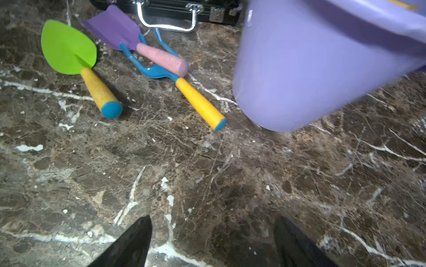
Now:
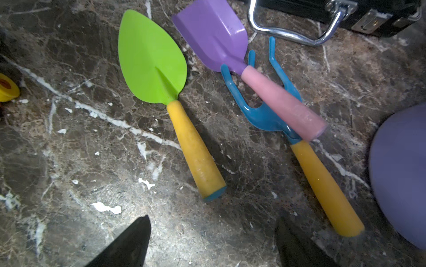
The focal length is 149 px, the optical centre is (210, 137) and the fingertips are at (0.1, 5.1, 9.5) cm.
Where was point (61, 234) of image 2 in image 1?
out of view
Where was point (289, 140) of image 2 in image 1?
[174, 82]
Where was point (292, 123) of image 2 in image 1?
[167, 66]
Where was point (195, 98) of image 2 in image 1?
[105, 69]
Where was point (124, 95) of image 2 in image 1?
[48, 73]
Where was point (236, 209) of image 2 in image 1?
[141, 132]
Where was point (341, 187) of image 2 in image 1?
[218, 106]
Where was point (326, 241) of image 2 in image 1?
[211, 141]
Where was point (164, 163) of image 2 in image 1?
[81, 111]
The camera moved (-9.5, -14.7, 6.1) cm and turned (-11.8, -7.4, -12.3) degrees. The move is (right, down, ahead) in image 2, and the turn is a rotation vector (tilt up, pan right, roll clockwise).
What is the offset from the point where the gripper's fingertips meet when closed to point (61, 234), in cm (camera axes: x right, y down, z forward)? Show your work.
In image 1: out of view, so can't triangulate
Depth by eye ~ 15.0 cm
Right of the camera ~ -15.1 cm
Down from the camera ~ 9.1 cm
From the fingertips = (right, down, depth) - fingertips = (-15.1, 9.1, 15.0) - (0.1, 5.1, 9.5) = (-15.2, 4.0, 5.5) cm
Would the fingertips close on that exact spot? no
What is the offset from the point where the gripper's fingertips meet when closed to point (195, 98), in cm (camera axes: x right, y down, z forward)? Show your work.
In image 1: (105, 69)
Lens distortion: small
Without the rotation = (105, 69) rotated by (11.8, 7.4, 12.3) degrees = (140, 14)
Shift in y = 14 - 98 = -84 px
Pixels from centre = 14 - 137 = -123 px
Depth = (focal length * move down - pixels from centre * move ahead) / shift = (149 * (-14.7) - (-123) * 6.1) / (-84) = (-2190.3 - (-750.3)) / (-84) = -1440 / (-84) = 17.1 cm
Right of the camera ~ -1.8 cm
Down from the camera ~ -4.2 cm
From the fingertips = (right, down, depth) - fingertips = (-1.8, -4.2, 17.1) - (0.1, 5.1, 9.5) = (-1.9, -9.3, 7.6) cm
Would the fingertips close on that exact spot? no
